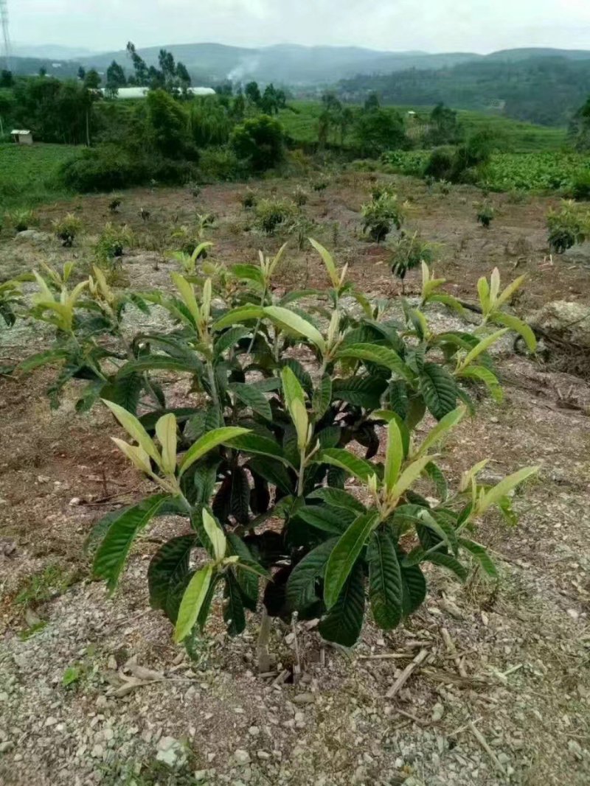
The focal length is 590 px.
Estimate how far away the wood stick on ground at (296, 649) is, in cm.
199.7
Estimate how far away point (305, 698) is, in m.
1.91
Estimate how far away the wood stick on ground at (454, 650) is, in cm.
211.7
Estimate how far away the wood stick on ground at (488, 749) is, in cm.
180.3
